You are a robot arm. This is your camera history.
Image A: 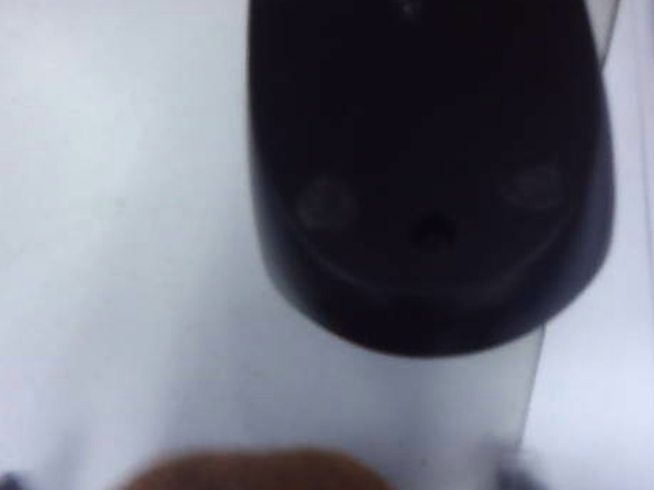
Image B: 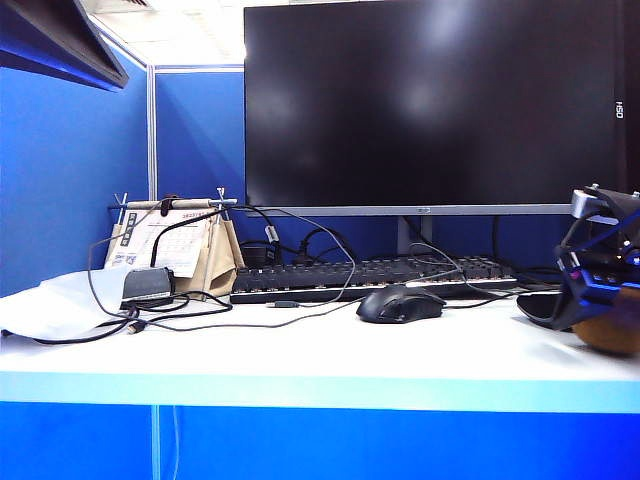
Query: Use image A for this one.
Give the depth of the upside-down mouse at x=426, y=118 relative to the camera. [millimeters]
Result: ~93 mm
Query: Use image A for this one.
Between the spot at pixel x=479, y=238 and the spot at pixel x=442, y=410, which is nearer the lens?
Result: the spot at pixel x=479, y=238
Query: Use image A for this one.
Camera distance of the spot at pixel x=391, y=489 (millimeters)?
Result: ~109 mm
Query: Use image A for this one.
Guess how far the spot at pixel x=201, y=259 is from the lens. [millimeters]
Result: ~131 mm
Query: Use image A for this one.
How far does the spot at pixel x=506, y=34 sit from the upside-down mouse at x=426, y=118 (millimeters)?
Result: ~19 mm
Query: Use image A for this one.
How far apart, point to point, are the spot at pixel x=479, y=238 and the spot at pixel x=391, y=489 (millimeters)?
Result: ~49 mm
